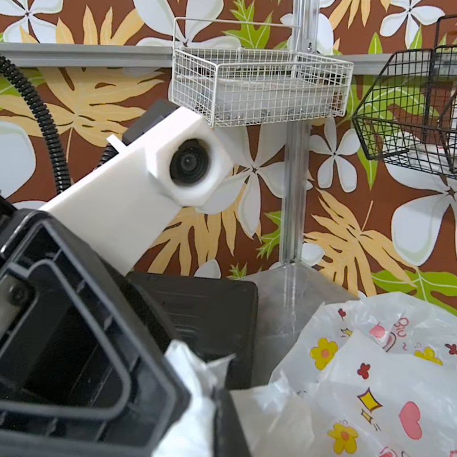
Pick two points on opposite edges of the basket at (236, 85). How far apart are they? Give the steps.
Physical span ≈ 29.6 cm
Edges: (172, 69), (349, 82)
Apparent span = sqrt((349 - 172)^2 + (82 - 69)^2) = 177 px
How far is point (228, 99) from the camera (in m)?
0.542
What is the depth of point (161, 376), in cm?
8.6
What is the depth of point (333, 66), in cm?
65.0
